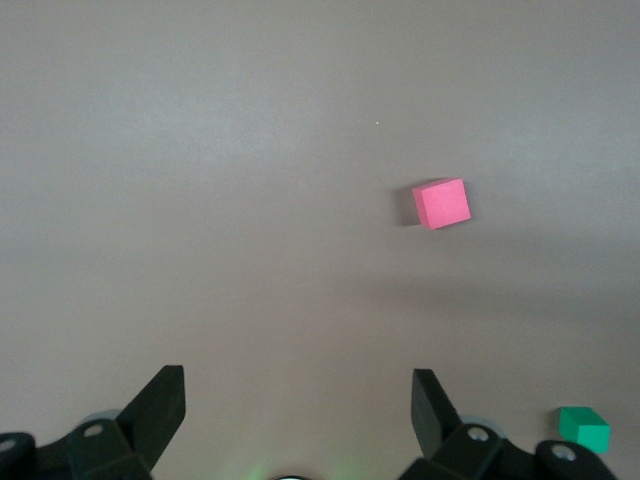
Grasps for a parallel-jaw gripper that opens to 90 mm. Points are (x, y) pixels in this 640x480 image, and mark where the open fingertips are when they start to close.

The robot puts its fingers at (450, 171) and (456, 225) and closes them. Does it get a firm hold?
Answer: Yes

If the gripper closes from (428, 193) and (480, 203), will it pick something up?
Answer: No

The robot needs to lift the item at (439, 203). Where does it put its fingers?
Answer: [[434, 174], [443, 229]]

